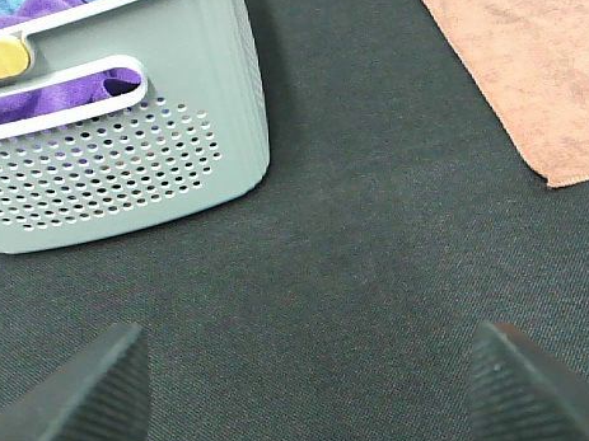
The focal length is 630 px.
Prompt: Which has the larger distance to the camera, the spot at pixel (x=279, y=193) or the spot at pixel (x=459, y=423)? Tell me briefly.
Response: Probably the spot at pixel (x=279, y=193).

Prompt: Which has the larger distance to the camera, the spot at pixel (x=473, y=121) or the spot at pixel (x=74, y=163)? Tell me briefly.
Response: Probably the spot at pixel (x=473, y=121).

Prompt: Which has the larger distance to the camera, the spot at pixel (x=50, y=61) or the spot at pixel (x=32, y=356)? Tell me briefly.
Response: Probably the spot at pixel (x=32, y=356).

